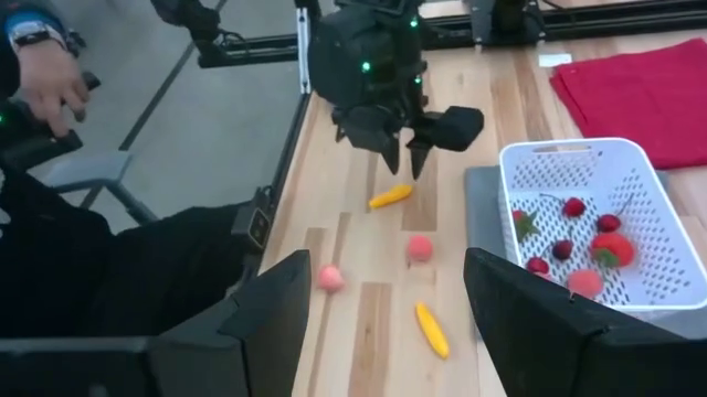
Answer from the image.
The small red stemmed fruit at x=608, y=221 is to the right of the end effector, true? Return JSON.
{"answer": true}
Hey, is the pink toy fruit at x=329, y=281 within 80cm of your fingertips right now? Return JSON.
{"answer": true}
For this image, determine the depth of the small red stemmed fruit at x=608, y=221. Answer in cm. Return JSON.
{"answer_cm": 41.1}
